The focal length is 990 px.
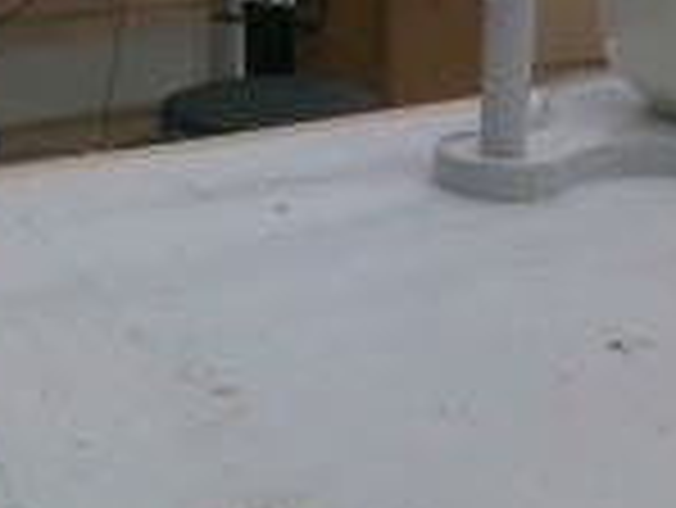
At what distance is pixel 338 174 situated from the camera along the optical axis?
1.442 ft

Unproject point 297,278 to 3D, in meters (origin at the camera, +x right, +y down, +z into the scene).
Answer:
(-0.014, 0.008, 0.336)

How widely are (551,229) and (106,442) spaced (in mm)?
205

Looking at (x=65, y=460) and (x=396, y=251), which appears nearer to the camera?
(x=65, y=460)

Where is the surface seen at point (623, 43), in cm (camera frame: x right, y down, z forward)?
(13.6, -10.1, 46.9)

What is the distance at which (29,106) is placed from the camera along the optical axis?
2.00 m

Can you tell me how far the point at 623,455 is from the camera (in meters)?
0.24

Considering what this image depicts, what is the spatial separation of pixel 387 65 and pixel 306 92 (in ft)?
3.09

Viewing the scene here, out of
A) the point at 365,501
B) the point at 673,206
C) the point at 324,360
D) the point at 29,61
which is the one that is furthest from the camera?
the point at 29,61

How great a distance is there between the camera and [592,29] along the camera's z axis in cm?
329.6

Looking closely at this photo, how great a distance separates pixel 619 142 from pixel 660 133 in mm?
24

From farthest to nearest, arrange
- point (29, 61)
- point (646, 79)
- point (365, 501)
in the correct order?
point (29, 61) → point (646, 79) → point (365, 501)

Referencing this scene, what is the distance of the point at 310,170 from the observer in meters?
0.45

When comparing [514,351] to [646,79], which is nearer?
[514,351]

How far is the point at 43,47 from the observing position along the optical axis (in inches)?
77.25

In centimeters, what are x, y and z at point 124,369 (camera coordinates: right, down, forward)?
(-6.0, 3.2, 27.8)

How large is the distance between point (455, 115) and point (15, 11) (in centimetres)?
159.5

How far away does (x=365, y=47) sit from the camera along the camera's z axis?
7.627 ft

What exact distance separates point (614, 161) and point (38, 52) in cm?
173.9

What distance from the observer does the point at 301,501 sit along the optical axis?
8.82 inches

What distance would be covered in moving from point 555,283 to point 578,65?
3.14 metres

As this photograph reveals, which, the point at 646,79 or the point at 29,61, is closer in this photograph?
the point at 646,79

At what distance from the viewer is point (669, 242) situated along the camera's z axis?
371 mm
